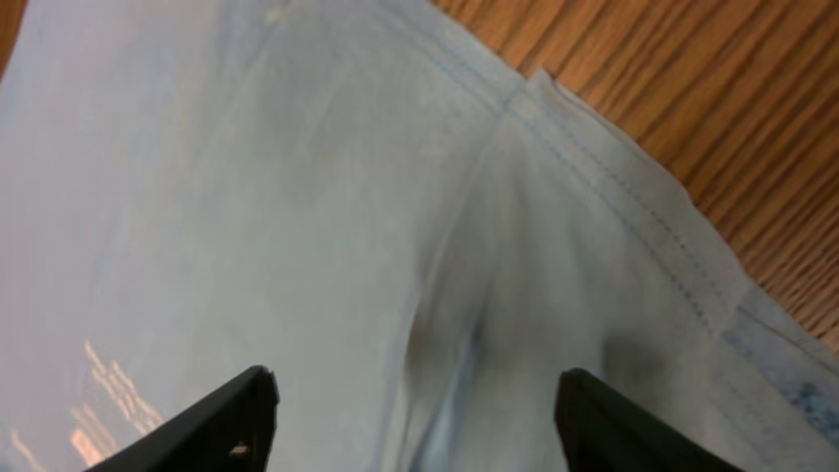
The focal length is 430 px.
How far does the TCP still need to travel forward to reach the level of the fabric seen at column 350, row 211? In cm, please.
about 8.5 cm
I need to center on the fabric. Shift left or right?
left
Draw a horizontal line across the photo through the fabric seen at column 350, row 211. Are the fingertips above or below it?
below
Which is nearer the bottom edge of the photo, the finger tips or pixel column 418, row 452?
pixel column 418, row 452
